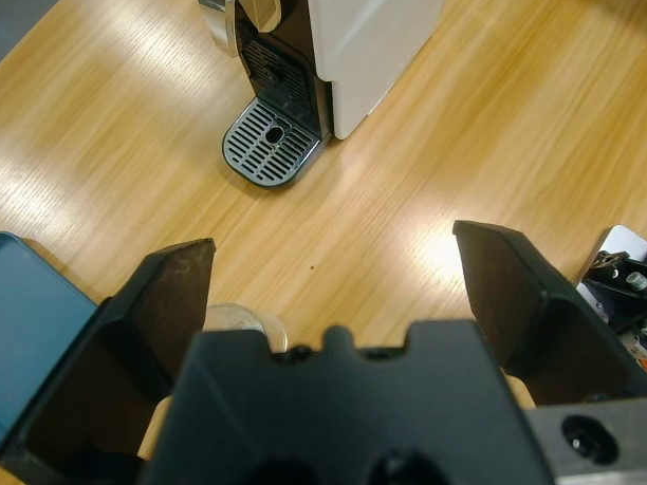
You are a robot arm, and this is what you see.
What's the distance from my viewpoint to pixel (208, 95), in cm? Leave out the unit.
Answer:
36.6
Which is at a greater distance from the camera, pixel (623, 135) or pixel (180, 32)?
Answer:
pixel (180, 32)
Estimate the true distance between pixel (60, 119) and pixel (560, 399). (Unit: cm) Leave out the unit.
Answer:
49.9
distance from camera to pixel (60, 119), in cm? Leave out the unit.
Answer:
37.1
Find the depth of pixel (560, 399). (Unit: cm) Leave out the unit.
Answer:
7.1
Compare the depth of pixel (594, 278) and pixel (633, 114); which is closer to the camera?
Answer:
pixel (594, 278)
